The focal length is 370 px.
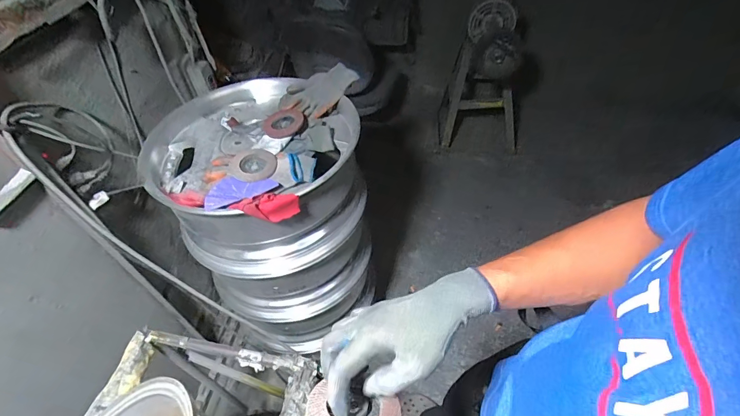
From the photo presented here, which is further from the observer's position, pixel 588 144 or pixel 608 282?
pixel 588 144

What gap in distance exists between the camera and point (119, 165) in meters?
0.935

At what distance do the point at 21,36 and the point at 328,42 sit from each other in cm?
95.7

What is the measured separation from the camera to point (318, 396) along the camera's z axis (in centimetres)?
39.7

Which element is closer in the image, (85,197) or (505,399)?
(505,399)

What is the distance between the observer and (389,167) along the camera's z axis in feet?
7.393

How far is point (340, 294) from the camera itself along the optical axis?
1.036m

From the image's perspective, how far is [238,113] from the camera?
3.276 feet

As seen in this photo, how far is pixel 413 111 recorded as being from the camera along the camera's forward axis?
184.2cm

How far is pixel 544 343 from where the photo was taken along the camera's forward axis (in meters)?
0.426

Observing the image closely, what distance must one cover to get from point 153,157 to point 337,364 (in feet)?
2.417

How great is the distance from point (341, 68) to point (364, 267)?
1.825 ft

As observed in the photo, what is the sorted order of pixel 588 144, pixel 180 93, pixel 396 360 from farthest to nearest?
pixel 588 144 > pixel 180 93 > pixel 396 360

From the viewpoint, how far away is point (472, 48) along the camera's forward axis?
5.190 feet

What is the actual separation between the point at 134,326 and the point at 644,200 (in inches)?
40.33

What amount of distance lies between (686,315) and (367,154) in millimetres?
1987

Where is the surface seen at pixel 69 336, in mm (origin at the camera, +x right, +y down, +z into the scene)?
(-610, 260, 756)

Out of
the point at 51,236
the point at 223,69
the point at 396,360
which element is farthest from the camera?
the point at 223,69

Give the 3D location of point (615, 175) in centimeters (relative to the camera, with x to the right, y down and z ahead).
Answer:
(110.8, -14.7, 167.9)

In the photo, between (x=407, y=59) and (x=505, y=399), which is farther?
(x=407, y=59)

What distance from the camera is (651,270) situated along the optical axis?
0.872 feet

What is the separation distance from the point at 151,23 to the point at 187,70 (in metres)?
0.141

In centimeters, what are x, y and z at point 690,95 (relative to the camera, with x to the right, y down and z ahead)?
(135.3, -47.4, 157.3)
